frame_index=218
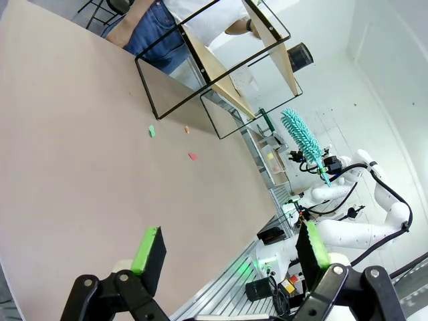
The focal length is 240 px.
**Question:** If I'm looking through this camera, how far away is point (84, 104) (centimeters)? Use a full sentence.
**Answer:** The range from the camera to point (84, 104) is 36.0 centimetres.

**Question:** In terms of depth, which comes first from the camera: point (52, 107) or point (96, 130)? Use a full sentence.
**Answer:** Of point (52, 107) and point (96, 130), the shallower in depth is point (52, 107).

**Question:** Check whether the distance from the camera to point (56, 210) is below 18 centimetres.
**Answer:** No

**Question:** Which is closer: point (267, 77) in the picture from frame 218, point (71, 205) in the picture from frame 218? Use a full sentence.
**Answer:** Measured from the camera, the closer of point (267, 77) in the picture from frame 218 and point (71, 205) in the picture from frame 218 is point (71, 205) in the picture from frame 218.

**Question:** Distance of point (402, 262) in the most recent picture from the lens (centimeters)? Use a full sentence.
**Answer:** The scene depth at point (402, 262) in the most recent picture is 283.3 centimetres.

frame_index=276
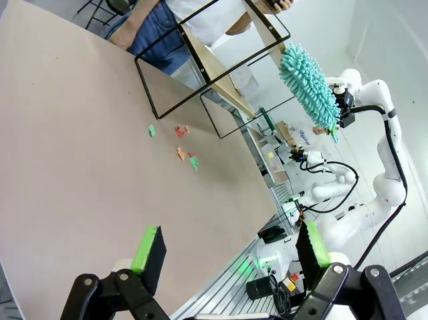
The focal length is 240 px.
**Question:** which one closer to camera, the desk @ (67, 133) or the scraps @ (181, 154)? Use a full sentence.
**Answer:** Comparing the desk @ (67, 133) with the scraps @ (181, 154), the nearer to the camera is the desk.

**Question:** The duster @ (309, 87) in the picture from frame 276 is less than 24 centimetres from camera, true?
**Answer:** No

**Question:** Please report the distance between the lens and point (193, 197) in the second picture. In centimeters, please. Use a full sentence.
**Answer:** As far as I can tell, point (193, 197) in the second picture is 53.8 centimetres from the camera.

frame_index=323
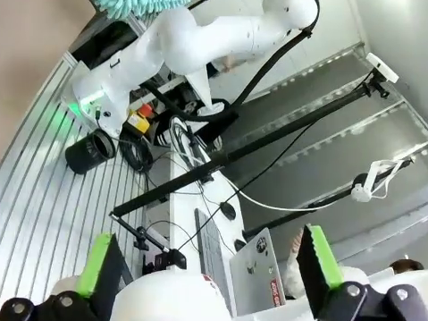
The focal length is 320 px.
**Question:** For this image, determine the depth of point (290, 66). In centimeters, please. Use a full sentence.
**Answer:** From where the picture was taken, point (290, 66) is about 386.9 centimetres away.

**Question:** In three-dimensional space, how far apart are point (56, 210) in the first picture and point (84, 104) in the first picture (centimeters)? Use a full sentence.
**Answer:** Measured point to point, point (56, 210) in the first picture and point (84, 104) in the first picture are 19.9 centimetres apart.

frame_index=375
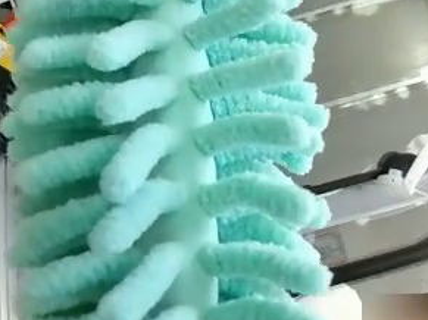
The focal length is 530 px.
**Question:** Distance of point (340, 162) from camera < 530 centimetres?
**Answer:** Yes

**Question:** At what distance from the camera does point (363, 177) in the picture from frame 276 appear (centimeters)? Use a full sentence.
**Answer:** The distance from the camera to point (363, 177) in the picture from frame 276 is 326.6 centimetres.

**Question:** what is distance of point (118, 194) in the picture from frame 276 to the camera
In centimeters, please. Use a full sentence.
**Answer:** From where the picture was taken, point (118, 194) in the picture from frame 276 is about 34.5 centimetres away.

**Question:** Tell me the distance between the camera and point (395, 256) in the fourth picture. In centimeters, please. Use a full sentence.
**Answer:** Along the camera's viewing axis, point (395, 256) in the fourth picture is 40.7 centimetres out.

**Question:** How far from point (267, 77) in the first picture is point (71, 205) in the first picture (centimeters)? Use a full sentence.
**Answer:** The segment joining point (71, 205) in the first picture and point (267, 77) in the first picture has a length of 332.6 centimetres.

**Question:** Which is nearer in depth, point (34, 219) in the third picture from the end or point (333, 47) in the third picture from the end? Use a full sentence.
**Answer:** Looking at point (34, 219) in the third picture from the end and point (333, 47) in the third picture from the end, what sits nearer the lens is point (34, 219) in the third picture from the end.

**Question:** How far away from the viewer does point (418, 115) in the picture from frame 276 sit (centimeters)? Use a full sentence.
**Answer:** The range from the camera to point (418, 115) in the picture from frame 276 is 218.0 centimetres.

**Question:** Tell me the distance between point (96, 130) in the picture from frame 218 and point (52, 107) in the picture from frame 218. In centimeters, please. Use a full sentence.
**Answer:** The distance from point (96, 130) in the picture from frame 218 to point (52, 107) in the picture from frame 218 is 8.9 centimetres.

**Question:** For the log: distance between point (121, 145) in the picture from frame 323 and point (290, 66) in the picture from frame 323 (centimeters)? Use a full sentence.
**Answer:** A straight line from point (121, 145) in the picture from frame 323 to point (290, 66) in the picture from frame 323 would be 332.4 centimetres long.

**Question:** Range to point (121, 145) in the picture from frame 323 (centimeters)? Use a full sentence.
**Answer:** From the lens, point (121, 145) in the picture from frame 323 is about 100.2 centimetres away.

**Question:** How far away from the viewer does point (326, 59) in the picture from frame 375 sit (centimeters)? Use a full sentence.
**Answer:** Looking through the camera, point (326, 59) in the picture from frame 375 is about 284.7 centimetres away.

